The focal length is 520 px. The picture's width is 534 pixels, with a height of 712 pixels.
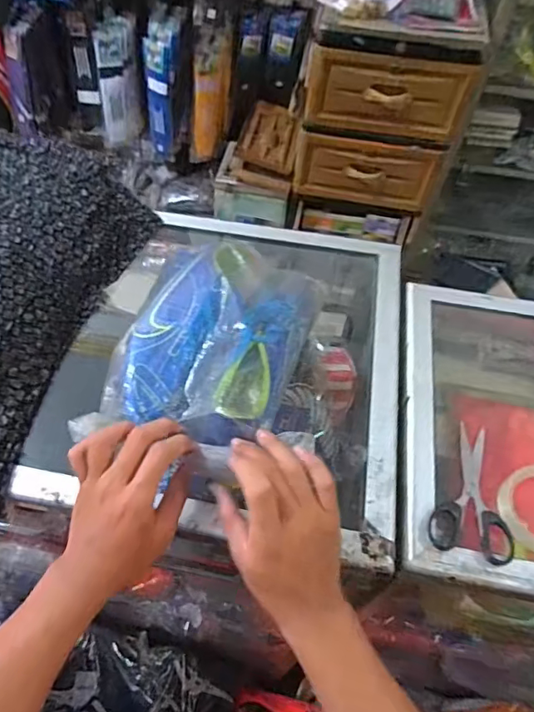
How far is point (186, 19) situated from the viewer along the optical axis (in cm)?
172.9

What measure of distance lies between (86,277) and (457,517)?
0.492m

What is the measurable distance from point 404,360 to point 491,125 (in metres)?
1.303

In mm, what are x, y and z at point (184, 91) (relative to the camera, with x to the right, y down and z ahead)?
(-296, -893, 1885)

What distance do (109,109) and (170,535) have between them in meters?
1.774

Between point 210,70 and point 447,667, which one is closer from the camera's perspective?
point 447,667

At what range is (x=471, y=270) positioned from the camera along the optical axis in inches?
67.84

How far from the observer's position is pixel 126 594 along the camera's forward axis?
35.80 inches

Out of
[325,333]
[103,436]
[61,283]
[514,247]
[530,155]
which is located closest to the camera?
[103,436]

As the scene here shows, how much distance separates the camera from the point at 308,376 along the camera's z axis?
65.5 cm

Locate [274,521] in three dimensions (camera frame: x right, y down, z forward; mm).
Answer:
(5, 122, 366)

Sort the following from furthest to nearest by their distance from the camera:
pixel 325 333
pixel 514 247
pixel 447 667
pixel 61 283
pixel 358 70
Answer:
pixel 514 247, pixel 358 70, pixel 447 667, pixel 325 333, pixel 61 283

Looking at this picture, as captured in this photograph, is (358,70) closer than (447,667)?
No

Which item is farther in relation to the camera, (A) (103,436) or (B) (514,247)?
(B) (514,247)

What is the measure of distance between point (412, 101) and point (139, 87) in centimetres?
93.3

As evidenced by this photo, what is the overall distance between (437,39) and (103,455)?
55.06 inches

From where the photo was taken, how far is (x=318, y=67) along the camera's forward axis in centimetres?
146.0

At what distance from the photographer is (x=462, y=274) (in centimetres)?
172.6

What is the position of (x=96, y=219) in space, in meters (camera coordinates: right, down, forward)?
(-0.216, -0.167, 0.654)

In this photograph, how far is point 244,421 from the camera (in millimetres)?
434

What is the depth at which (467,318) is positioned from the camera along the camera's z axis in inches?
75.03

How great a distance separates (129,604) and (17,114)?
5.683ft

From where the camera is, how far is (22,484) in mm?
465
